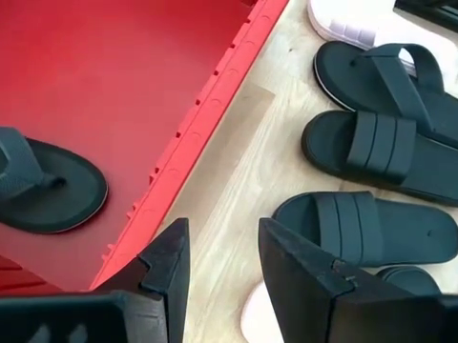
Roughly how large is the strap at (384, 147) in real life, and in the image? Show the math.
Real size: about 7.2 cm
Endpoints: (352, 141), (412, 153)
Size in the image = sqrt((412 - 352)^2 + (153 - 141)^2) = 61 px
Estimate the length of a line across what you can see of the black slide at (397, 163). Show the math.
Real size: about 9.3 cm
Endpoints: (391, 190), (409, 120)
Size in the image = sqrt((409 - 391)^2 + (190 - 120)^2) = 72 px
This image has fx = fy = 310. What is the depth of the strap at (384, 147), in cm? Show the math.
Distance = focal length * real size / size in the image = 310 * 7.2 / 61 = 36.6 cm
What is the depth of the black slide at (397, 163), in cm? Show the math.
Distance = focal length * real size / size in the image = 310 * 9.3 / 72 = 40.0 cm
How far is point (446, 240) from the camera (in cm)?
38.6
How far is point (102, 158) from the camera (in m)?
0.41
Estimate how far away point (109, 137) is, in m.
0.42
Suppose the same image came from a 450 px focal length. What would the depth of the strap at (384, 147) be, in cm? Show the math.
Distance = focal length * real size / size in the image = 450 * 7.2 / 61 = 53.1 cm
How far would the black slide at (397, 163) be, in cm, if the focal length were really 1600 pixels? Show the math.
Distance = focal length * real size / size in the image = 1600 * 9.3 / 72 = 206.7 cm
